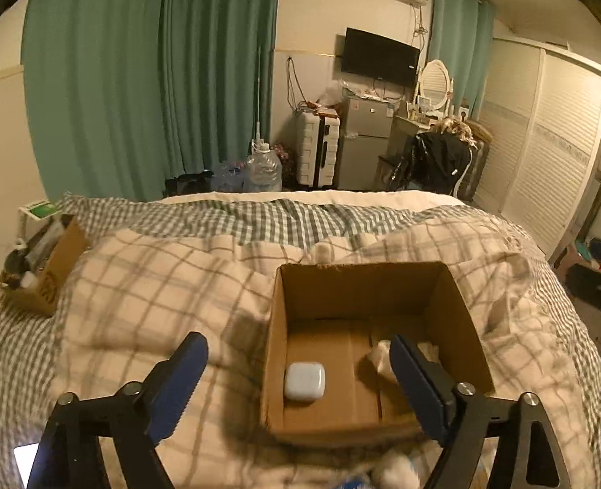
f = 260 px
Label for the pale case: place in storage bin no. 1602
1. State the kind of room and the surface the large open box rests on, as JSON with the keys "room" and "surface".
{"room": "bedroom", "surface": "bed with a plaid cover"}
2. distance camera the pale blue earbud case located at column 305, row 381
~0.27 metres
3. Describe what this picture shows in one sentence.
Two dark robot arms or grippers reach over a bed with a plaid cover, where an open cardboard box holds a small pale rounded case and a crumpled light-coloured item, with a furnished bedroom behind.
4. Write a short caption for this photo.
An open cardboard box on a plaid-covered bed between two dark grippers.
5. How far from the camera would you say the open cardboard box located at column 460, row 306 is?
~0.26 metres
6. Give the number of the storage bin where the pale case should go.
Bin no. 1602
